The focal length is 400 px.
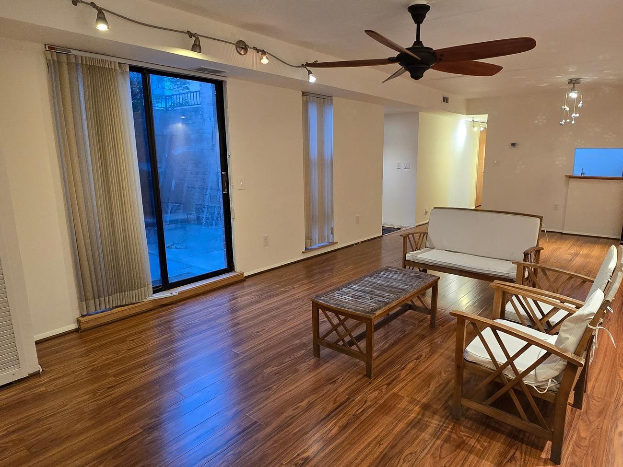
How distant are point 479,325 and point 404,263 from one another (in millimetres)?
2055

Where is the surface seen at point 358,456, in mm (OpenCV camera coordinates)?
(249, 1132, 1949)

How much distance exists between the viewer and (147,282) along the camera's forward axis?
412 cm

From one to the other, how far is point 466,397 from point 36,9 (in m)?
3.65

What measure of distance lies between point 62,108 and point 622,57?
5861mm

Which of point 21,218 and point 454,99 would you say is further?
point 454,99

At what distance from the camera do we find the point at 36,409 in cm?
257

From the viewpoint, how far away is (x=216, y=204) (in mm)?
4808

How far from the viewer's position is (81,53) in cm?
354

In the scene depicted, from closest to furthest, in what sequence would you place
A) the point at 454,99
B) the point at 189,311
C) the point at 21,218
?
1. the point at 21,218
2. the point at 189,311
3. the point at 454,99

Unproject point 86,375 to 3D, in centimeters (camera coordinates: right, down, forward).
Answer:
(-150, 98, 292)

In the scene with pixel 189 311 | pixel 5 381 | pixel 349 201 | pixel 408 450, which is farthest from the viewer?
pixel 349 201

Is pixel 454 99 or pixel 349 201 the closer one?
pixel 349 201

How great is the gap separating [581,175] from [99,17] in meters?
7.61

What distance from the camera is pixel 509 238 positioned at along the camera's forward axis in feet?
12.4

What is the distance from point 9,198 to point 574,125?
8034 millimetres

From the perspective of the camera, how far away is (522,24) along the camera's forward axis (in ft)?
11.1

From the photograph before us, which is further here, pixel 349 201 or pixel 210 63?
pixel 349 201

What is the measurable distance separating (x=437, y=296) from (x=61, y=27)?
11.3ft

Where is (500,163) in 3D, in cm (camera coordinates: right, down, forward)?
(395, -144, 781)

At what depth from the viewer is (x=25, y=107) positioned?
329cm

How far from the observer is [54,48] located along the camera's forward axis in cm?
337

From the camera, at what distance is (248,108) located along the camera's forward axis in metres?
4.78
